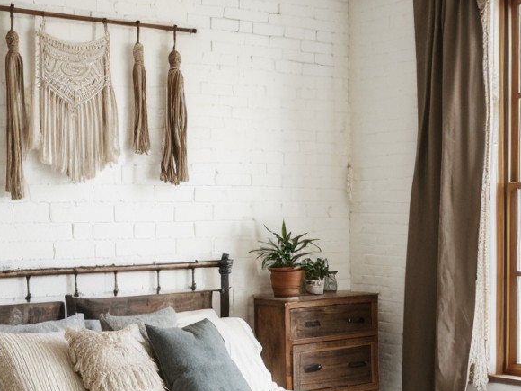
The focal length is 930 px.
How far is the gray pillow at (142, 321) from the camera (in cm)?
412.5
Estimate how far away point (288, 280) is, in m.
4.828
